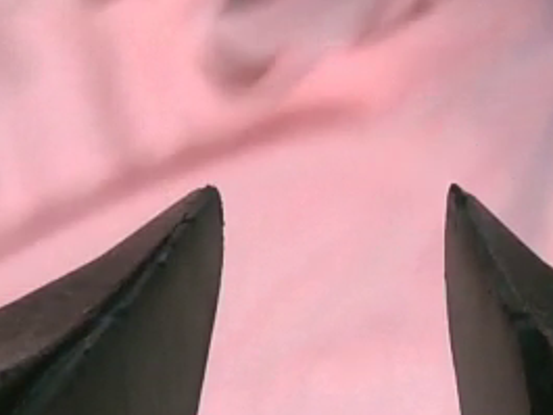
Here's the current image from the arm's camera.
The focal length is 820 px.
<question>Does the gap between the lens and the spot at (245,203) exceed 47 cm?</question>
<answer>no</answer>
<question>Is the spot at (226,67) more than 30 cm from where the picture was taken?</question>
<answer>no</answer>
<question>Please tell me the depth of the spot at (420,32) as seen from the camera. Report lengths in centimeters. Digits only.</question>
<answer>21.0</answer>
<question>How far apart are the spot at (245,203) and the spot at (67,44) in real space, point to point? Report lengths in centimeters. Digits only.</question>
<answer>6.8</answer>
<question>What is the distance between the camera and the spot at (90,203)? Report lengths in centimeters. Digits only.</question>
<answer>25.6</answer>
<question>How far does the camera sit from the spot at (472,309)? Report lengths in centimeters. Digits only.</question>
<answer>11.0</answer>
